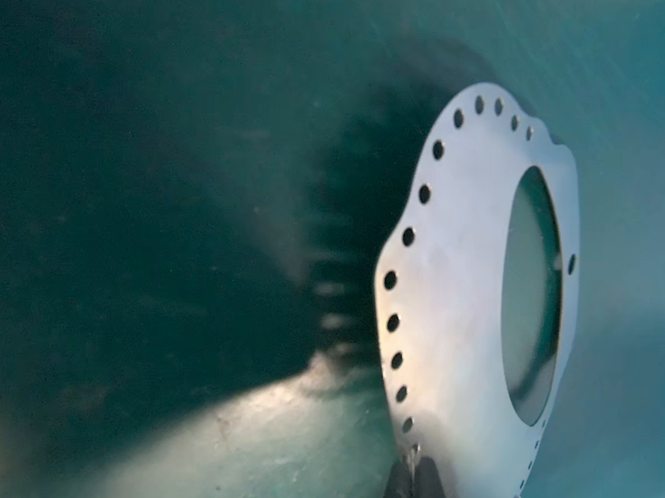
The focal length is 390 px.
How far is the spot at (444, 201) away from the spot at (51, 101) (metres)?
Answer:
The straight-line distance between the spot at (444, 201) and the spot at (51, 101) is 0.082 meters.
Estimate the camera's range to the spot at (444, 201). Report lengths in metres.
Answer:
The distance between the lens and the spot at (444, 201) is 0.105 meters.
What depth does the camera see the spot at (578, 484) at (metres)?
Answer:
The distance between the lens and the spot at (578, 484) is 0.245 meters.
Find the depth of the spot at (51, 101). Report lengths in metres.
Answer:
The distance between the lens and the spot at (51, 101) is 0.070 meters.
